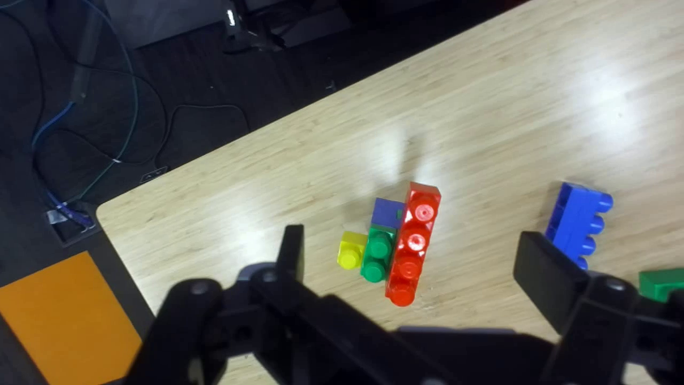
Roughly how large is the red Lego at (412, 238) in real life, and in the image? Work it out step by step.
Actual span ≈ 13.7 cm
Opposite edges: (397, 304), (426, 185)
Apparent span = √((426 - 397)² + (304 - 185)²) = 122 px
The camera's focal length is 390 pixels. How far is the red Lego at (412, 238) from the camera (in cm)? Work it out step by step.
Depth = focal length · actual span / apparent span = 390 · 13.7 / 122 = 43.8 cm
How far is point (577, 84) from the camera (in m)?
0.500
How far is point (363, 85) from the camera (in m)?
0.536
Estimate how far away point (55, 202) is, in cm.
169.4
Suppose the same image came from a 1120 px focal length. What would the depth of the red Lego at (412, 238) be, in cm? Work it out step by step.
Depth = focal length · actual span / apparent span = 1120 · 13.7 / 122 = 125.8 cm
